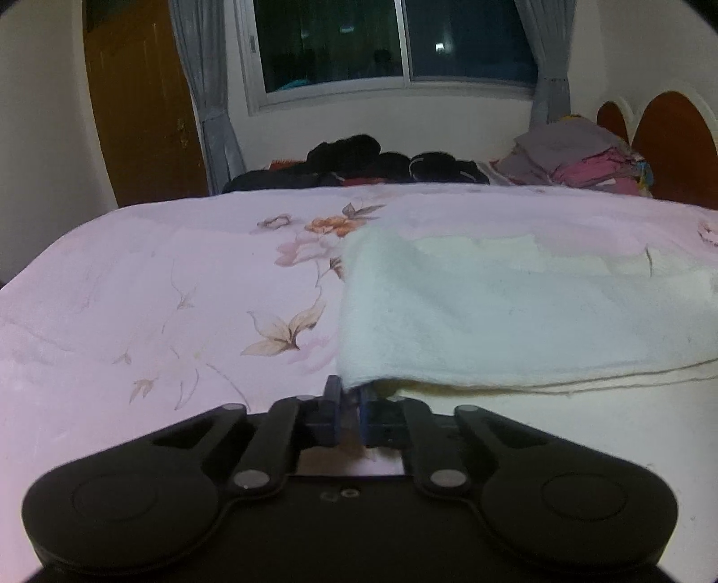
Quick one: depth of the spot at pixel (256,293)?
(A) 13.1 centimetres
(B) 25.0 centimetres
(B) 25.0 centimetres
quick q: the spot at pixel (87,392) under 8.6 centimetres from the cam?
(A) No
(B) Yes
(A) No
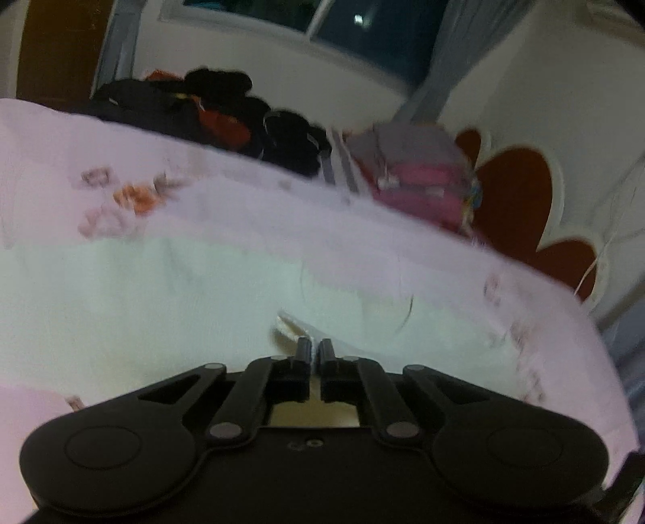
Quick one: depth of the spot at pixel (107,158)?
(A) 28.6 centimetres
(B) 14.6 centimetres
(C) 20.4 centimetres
(A) 28.6 centimetres
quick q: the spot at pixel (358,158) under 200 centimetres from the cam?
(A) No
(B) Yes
(B) Yes
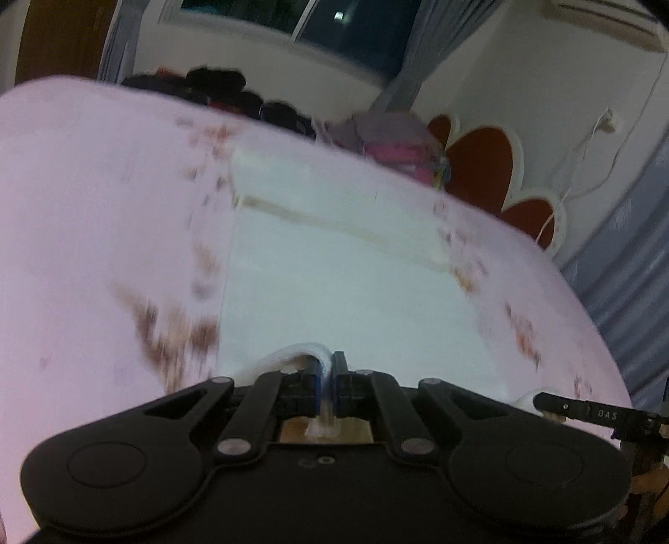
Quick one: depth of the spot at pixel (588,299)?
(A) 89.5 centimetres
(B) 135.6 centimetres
(A) 89.5 centimetres
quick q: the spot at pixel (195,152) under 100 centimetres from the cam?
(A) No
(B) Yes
(B) Yes
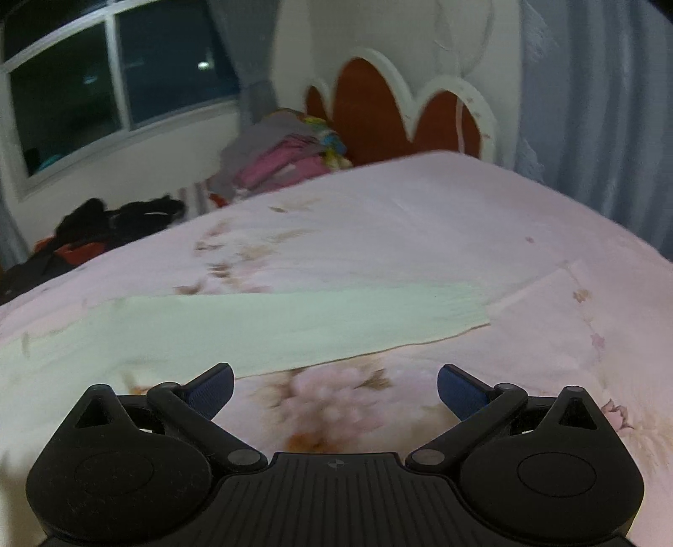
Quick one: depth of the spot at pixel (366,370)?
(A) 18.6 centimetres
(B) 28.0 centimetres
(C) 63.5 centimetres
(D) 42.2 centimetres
(B) 28.0 centimetres
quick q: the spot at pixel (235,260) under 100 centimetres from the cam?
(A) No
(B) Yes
(B) Yes
